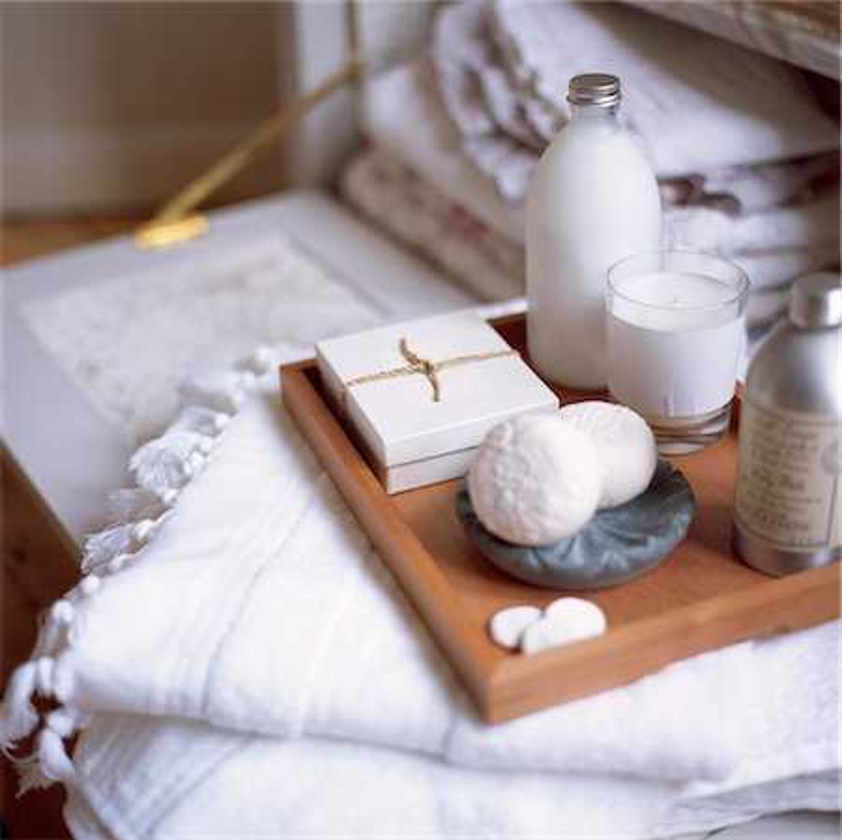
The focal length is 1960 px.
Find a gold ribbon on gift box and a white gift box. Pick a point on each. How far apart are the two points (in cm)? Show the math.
Gold ribbon on gift box: pixel (418, 369), depth ≈ 110.8 cm
White gift box: pixel (410, 390), depth ≈ 109.0 cm
Gap across the image ≈ 1.3 cm
Depth gap = 110.8 - 109.0 = 1.8 cm
Distance = √(gap across the image² + depth gap²) = √(1.3² + 1.8²) = 2.2 cm
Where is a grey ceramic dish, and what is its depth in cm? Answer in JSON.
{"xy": [597, 539], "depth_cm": 99.3}
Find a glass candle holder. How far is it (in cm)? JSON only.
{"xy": [676, 343], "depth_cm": 106.7}
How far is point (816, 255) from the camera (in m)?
1.385
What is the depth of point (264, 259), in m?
1.622
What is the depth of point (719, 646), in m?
0.973
